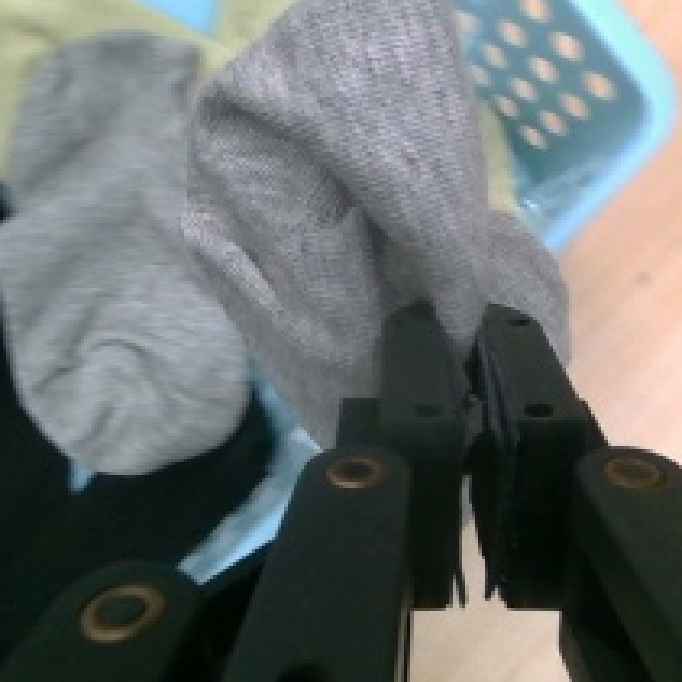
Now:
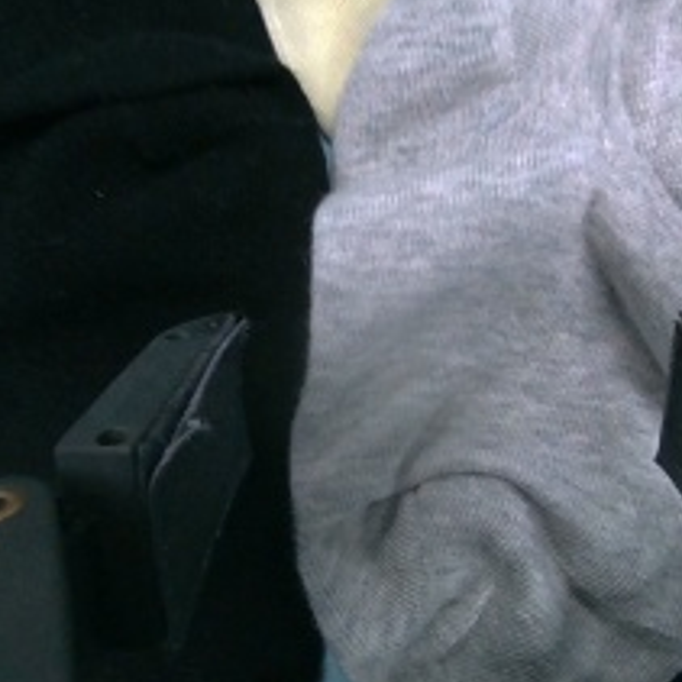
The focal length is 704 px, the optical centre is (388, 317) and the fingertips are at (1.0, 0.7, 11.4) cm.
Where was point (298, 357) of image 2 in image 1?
out of view
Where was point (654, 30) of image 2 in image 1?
[156, 99]
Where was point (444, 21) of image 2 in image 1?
[43, 119]
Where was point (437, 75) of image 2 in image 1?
[50, 147]
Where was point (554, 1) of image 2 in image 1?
[105, 94]
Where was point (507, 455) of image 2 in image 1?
[121, 331]
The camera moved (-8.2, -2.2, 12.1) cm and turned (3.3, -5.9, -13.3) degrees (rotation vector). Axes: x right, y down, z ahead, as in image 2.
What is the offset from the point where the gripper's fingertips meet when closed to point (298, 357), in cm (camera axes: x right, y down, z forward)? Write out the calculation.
In image 1: out of view, so can't triangulate
Estimated depth: about 11.7 cm
Right of the camera = (x - centre x) * depth / focal length = (298 - 388) * 11.7 / 704 = -1.5 cm
Down from the camera = (y - centre y) * depth / focal length = (357 - 317) * 11.7 / 704 = 0.7 cm
Offset = (right, down, depth) - fingertips = (-1.5, 0.7, 11.7) - (1.0, 0.7, 11.4) = (-2.5, 0.0, 0.3) cm
Between the fingers? maybe
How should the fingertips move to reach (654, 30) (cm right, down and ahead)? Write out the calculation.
In image 1: (156, 99)
Lens distortion: small
Corrected for the turn = (156, 99) rotated by (-3.3, 5.9, 13.3) degrees = (285, 110)
Shift in x = 285 - 654 = -369 px
Pixels from centre = 285 - 388 = -103 px
Depth = (focal length * move right - pixels from centre * move ahead) / shift = (704 * (-8.2) - (-103) * 12.1) / (-369) = (-5772.8 - (-1246.3)) / (-369) = -4526.5 / (-369) = 12.3 cm
Right of the camera = (x - centre x) * depth / focal length = (654 - 388) * 12.3 / 704 = 4.6 cm
Down from the camera = (y - centre y) * depth / focal length = (30 - 317) * 12.3 / 704 = -5.0 cm
Offset = (right, down, depth) - fingertips = (4.6, -5.0, 12.3) - (1.0, 0.7, 11.4) = (3.6, -5.7, 0.9) cm
Between the fingers? no
